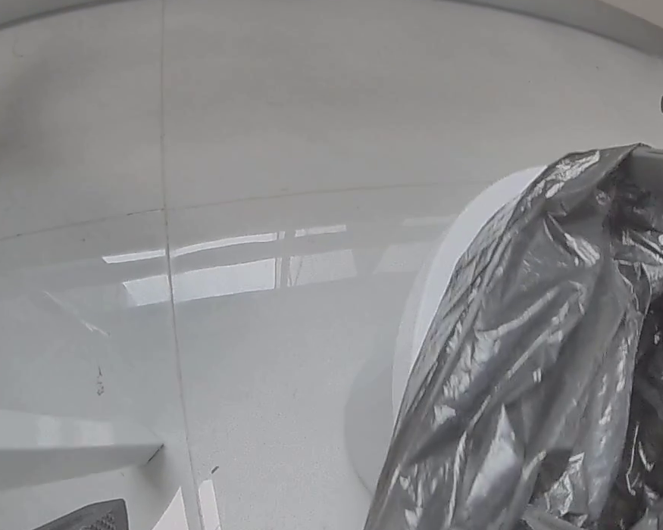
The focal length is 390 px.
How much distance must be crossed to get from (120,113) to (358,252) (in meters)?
0.361

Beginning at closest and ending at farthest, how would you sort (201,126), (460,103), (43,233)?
1. (43,233)
2. (201,126)
3. (460,103)

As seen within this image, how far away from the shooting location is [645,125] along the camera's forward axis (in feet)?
2.284

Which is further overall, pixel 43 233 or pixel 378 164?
pixel 378 164

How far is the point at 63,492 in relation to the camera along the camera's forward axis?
11.06 inches

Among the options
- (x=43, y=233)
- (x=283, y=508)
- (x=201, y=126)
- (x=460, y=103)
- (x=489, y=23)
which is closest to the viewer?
(x=283, y=508)

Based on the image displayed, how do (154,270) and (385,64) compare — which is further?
(385,64)

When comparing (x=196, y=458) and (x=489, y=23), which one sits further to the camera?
(x=489, y=23)

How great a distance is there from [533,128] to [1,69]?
2.804ft

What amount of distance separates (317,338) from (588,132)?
614 millimetres

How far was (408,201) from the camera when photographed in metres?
0.481

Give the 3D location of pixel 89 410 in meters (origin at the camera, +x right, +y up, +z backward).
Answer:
(-0.232, -0.135, -0.318)

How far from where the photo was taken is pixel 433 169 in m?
0.509

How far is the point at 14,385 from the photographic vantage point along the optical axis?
309mm

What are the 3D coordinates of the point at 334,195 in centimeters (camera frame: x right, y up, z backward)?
(0.4, 8.2, -46.4)

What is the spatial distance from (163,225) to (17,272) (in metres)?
0.176

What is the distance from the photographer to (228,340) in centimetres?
37.2

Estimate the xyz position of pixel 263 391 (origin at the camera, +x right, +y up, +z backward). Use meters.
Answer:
(-0.065, -0.121, -0.358)

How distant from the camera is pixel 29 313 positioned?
0.343 meters

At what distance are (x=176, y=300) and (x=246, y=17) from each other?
491 millimetres

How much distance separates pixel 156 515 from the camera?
0.950ft

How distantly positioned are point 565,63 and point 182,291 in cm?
84.2

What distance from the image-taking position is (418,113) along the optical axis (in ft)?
1.801
